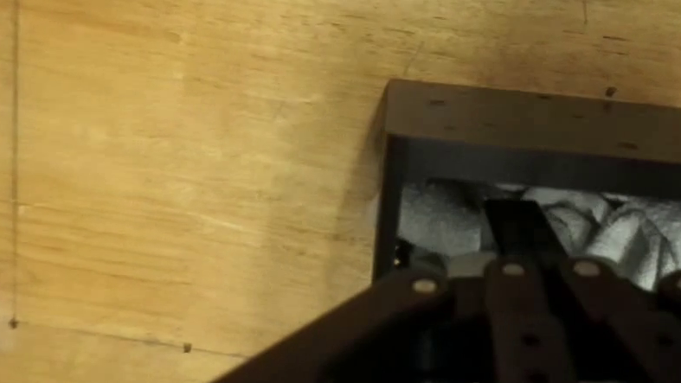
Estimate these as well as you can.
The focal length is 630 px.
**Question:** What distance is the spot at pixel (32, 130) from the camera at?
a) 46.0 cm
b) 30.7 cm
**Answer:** b)

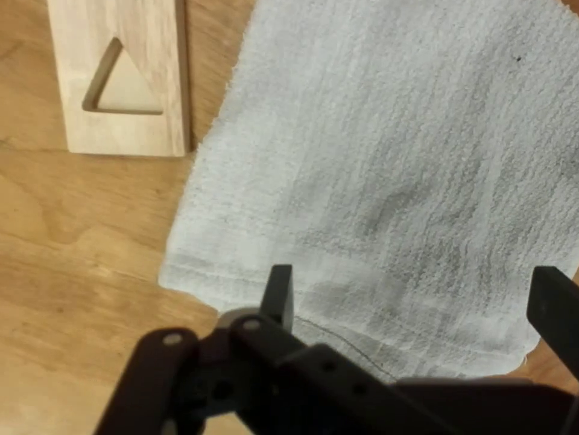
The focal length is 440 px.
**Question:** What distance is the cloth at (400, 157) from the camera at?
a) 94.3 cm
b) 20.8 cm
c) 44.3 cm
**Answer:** b)

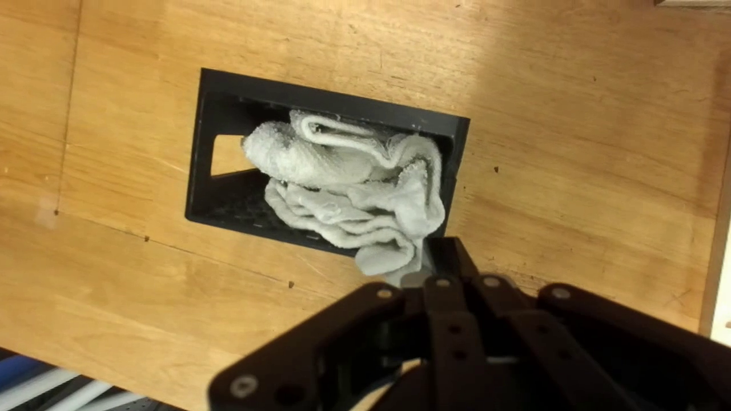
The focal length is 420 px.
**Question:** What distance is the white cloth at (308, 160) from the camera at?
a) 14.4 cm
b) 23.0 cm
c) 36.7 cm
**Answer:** b)

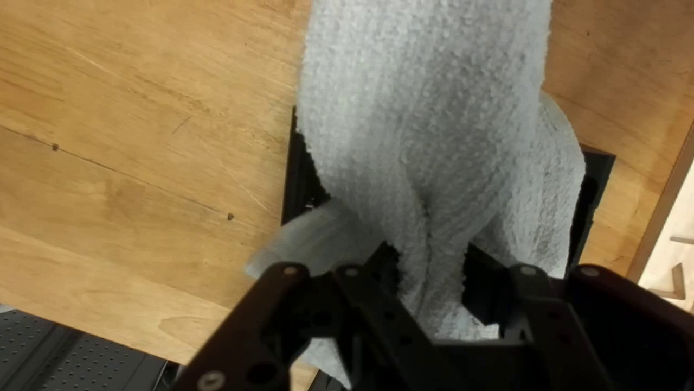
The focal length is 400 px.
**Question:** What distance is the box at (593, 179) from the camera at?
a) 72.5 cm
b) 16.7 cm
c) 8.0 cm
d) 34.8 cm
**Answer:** b)

